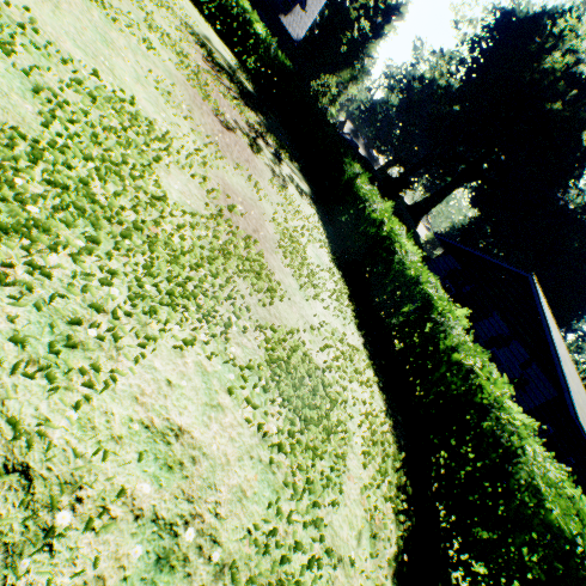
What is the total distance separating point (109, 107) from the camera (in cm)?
649

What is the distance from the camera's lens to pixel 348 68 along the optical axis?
66.1m

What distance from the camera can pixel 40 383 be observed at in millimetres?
2882

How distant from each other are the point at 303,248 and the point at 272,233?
60.5 inches

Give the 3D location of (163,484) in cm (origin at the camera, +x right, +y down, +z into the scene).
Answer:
(-107, 161, 324)

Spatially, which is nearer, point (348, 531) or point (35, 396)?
point (35, 396)

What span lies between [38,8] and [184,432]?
727 cm

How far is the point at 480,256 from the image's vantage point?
1925 centimetres

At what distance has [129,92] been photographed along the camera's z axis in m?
7.67

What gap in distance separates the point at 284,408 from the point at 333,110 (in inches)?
3241

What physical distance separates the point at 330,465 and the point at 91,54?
26.5 ft

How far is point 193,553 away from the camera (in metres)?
3.25

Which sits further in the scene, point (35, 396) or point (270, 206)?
point (270, 206)

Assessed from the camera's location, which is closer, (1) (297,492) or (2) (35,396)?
(2) (35,396)

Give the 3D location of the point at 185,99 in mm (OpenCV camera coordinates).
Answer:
(-2719, -4975, 10305)

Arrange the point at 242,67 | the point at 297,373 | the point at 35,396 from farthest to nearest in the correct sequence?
the point at 242,67 > the point at 297,373 > the point at 35,396

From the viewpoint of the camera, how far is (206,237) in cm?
611

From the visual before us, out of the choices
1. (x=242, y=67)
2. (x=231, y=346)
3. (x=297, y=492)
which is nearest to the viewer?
(x=297, y=492)

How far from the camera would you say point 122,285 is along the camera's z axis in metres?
4.06

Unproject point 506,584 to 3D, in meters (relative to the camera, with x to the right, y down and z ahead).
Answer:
(3.83, 5.22, 6.41)

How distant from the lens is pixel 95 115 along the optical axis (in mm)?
5958

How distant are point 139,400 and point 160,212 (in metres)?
2.97

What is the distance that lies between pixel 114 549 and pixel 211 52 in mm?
19042
